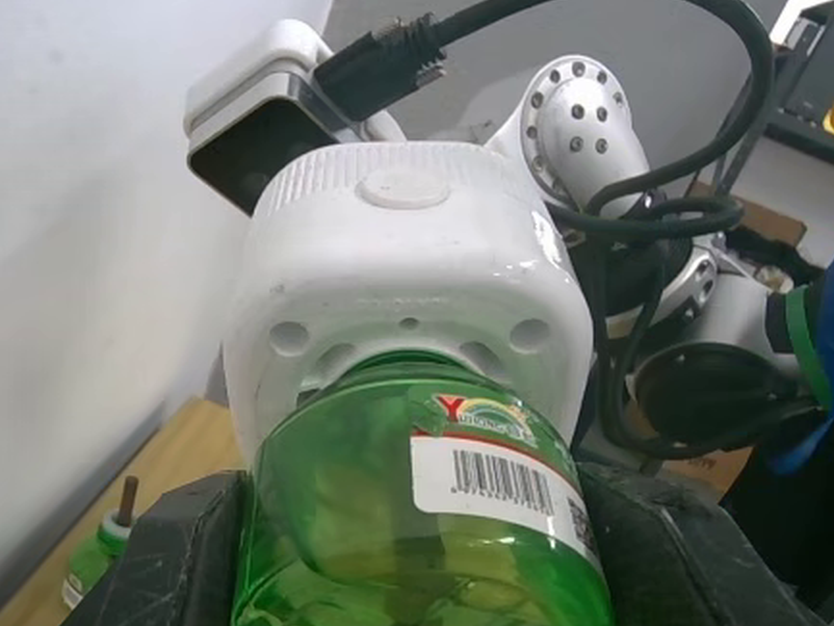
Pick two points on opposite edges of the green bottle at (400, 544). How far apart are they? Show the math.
Real size ≈ 3.6 cm
Edges: (241, 544), (592, 544)
Apparent size = 592 − 241 = 351 px
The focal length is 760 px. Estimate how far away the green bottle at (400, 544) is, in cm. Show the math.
Depth = focal length × real size / apparent size = 760 × 3.6 / 351 = 7.8 cm
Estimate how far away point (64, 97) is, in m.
0.308
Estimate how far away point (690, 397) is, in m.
0.334
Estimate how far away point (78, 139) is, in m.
0.330
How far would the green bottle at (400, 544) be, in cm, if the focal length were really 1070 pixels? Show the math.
Depth = focal length × real size / apparent size = 1070 × 3.6 / 351 = 11.0 cm
